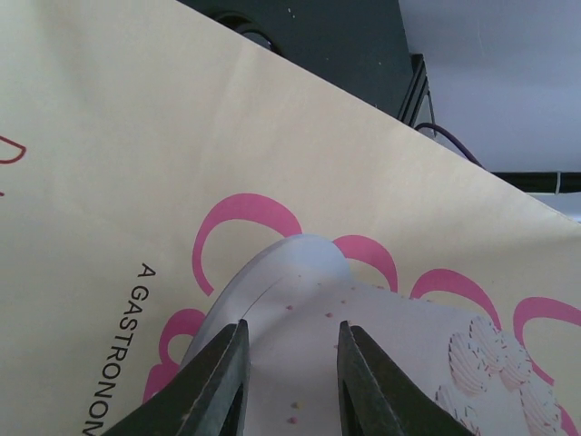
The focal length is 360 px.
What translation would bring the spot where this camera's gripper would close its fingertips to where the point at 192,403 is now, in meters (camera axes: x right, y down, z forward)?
(-0.017, -0.004, -0.039)

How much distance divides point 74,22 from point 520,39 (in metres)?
0.602

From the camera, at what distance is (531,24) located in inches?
19.80

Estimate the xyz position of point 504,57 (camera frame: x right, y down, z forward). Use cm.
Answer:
(33.6, -25.6, 55.6)

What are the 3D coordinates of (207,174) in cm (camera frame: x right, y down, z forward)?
(-4.2, -2.2, 17.7)

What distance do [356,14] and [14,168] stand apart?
1.215 feet

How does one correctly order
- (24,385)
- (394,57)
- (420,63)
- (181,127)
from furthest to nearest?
(420,63) > (394,57) > (181,127) > (24,385)

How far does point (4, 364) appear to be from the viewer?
4.95 inches

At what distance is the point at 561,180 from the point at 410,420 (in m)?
0.877

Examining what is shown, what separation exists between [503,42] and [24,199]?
641 millimetres

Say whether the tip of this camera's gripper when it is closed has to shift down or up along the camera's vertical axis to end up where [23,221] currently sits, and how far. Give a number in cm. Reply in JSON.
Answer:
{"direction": "up", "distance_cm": 3.3}

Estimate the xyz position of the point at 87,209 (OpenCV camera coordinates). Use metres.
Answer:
(-0.087, -0.005, 0.152)

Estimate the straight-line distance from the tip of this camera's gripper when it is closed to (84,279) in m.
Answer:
0.100

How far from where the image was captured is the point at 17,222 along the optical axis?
13.6 cm

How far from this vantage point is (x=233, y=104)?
0.597 feet

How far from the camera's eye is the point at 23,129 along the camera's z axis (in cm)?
14.0

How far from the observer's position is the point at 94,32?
0.518 ft

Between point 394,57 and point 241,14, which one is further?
point 394,57

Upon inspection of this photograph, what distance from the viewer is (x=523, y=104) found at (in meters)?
0.620

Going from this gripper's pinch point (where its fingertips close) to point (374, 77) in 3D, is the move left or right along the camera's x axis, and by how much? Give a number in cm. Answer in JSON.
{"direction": "right", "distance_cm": 10.2}

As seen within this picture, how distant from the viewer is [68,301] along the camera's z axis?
141mm

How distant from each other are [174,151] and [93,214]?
0.154 feet

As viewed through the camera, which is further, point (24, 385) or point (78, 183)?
point (78, 183)

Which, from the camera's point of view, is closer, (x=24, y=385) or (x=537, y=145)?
(x=24, y=385)

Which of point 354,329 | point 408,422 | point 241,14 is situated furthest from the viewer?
point 241,14

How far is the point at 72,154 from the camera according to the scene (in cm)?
15.1

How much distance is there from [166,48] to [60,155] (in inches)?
2.83
